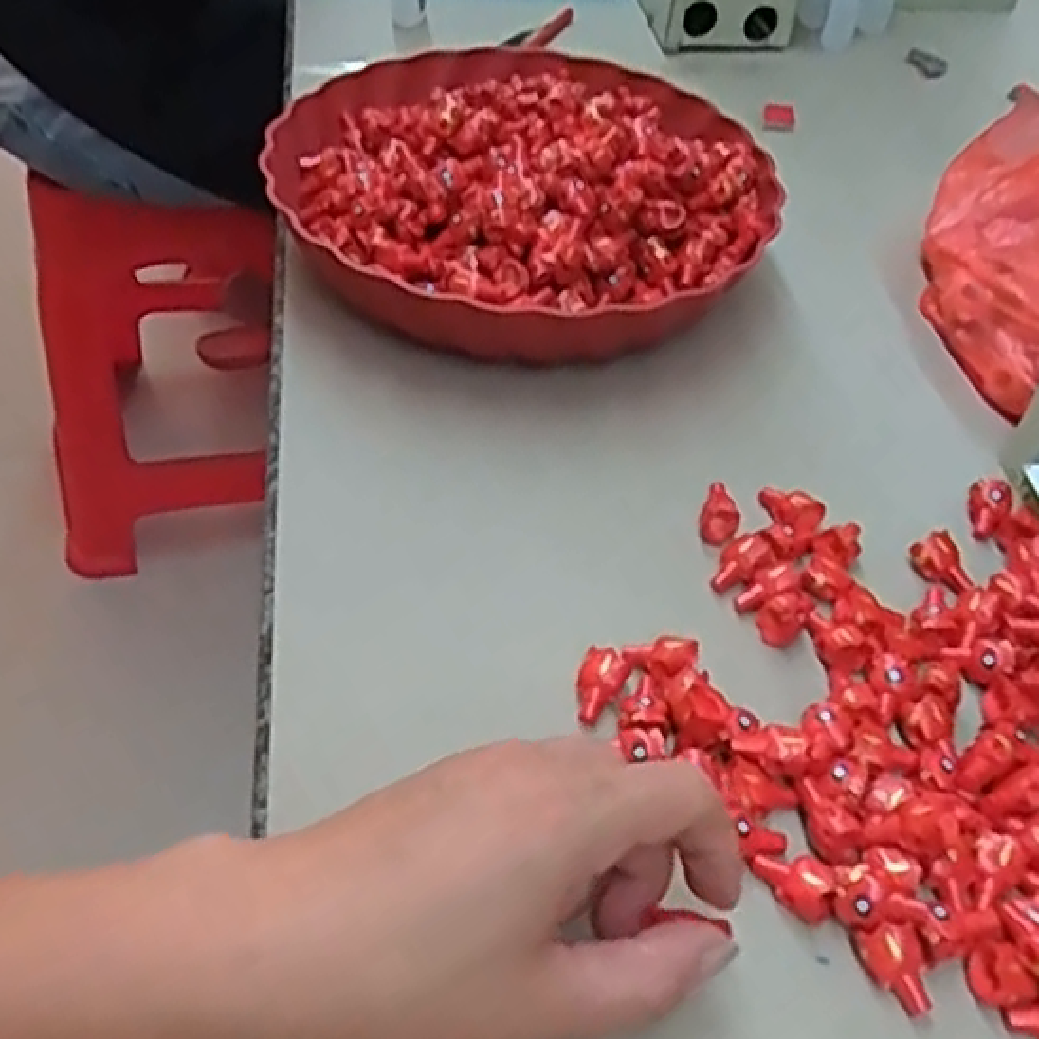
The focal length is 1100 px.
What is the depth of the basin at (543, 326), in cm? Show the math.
Endpoints: (261, 167), (783, 205)
Actual size ≈ 26.3 cm
Size in pixels = √((783 - 261)² + (205 - 167)²) = 523 px
Distance = focal length × actual size / size in pixels = 1100 × 26.3 / 523 = 55.3 cm
